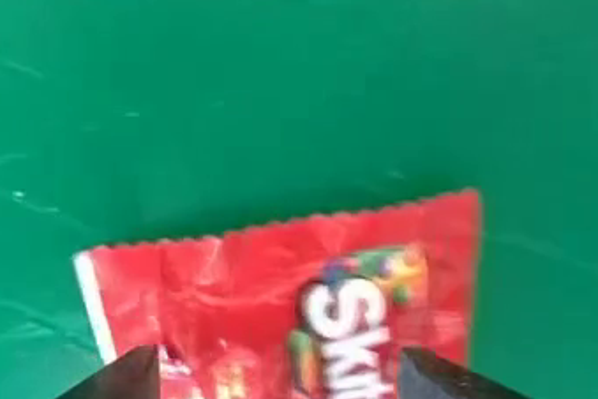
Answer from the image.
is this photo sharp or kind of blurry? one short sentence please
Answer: it's fairly blurry, with soft edges throughout.
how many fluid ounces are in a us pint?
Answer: 16 fluid ounces
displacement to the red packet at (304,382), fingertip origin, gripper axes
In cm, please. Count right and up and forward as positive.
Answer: (+0.5, -0.4, +0.2)
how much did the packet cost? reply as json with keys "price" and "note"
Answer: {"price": null, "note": "can't tell the price from the photo"}
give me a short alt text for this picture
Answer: red skittles packet on a green surface, near a gripper
